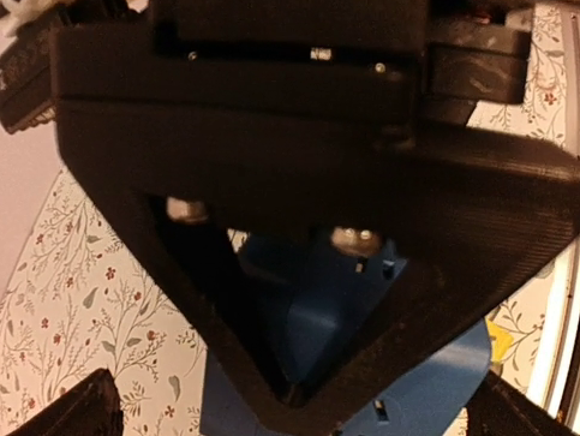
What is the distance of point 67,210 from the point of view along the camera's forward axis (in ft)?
1.858

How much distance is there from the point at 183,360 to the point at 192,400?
0.043 m

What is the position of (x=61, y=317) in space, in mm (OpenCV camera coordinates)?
(-307, 139, 487)

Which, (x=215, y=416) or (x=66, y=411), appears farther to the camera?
(x=215, y=416)

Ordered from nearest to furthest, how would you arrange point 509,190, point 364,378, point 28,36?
point 509,190, point 364,378, point 28,36

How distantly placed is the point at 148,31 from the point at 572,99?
1.506 feet

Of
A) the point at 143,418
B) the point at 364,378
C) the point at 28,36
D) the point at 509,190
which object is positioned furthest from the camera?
the point at 143,418

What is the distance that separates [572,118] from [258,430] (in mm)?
421

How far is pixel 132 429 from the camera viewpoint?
15.20 inches

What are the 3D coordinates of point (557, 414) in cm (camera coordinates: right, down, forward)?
(21.9, 16.6, 26.3)

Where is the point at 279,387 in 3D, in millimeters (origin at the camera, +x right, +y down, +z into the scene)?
(-2, 34, 78)

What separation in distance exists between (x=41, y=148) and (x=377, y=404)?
2.188 ft

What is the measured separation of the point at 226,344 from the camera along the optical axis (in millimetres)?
68

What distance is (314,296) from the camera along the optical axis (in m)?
0.080

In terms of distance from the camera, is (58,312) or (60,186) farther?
(60,186)

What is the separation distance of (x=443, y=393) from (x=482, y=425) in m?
0.023

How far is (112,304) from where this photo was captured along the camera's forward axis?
463 mm

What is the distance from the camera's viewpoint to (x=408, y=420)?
8.2cm

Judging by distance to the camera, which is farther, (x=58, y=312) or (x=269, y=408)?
(x=58, y=312)

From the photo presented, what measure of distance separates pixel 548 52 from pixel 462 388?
457 mm

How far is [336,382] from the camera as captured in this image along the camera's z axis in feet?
0.219

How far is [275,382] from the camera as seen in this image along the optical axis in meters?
0.077

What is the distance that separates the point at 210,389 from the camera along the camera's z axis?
3.67 inches
